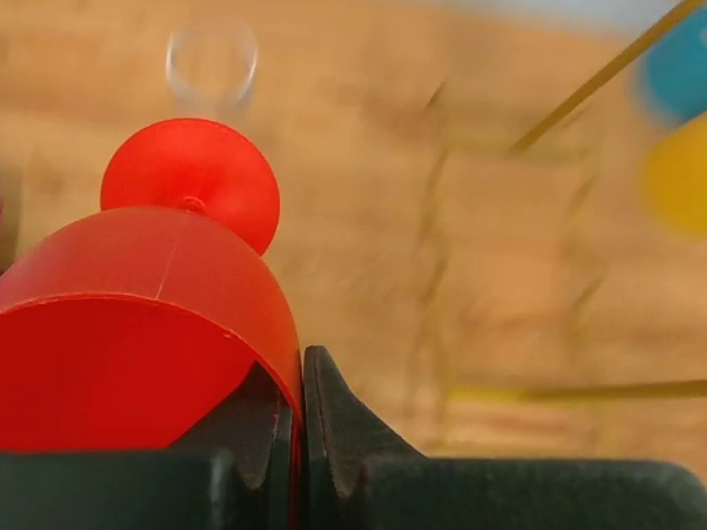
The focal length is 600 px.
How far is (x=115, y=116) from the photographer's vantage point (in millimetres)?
548

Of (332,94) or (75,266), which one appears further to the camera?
(332,94)

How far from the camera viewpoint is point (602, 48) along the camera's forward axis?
26.90 inches

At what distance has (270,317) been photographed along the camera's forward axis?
0.373 feet

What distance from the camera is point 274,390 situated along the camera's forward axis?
0.105m

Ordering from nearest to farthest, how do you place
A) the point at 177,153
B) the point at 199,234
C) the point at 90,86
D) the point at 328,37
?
the point at 199,234 < the point at 177,153 < the point at 90,86 < the point at 328,37

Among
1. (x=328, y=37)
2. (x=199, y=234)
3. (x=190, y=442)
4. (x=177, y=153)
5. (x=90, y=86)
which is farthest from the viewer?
(x=328, y=37)

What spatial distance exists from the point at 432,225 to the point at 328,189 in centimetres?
10.7

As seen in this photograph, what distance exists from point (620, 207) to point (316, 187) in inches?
12.55

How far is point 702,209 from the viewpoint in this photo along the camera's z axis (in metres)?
0.406

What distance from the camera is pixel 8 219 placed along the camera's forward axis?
0.505 meters

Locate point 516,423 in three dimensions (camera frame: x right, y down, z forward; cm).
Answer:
(14.9, 14.7, 56.3)

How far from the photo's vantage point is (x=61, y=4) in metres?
0.562

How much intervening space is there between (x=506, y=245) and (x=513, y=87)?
0.175m

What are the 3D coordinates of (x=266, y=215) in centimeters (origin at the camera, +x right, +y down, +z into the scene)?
(-3.6, -2.0, 24.3)

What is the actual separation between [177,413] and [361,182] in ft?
1.532

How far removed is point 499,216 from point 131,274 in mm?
546

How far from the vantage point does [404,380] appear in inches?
21.62

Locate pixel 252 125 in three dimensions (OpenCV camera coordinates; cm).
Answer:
(-9.9, -13.5, 57.5)

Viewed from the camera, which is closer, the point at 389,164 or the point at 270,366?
the point at 270,366

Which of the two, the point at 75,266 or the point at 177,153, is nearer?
the point at 75,266

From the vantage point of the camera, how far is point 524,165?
628mm

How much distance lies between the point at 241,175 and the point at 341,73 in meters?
0.406
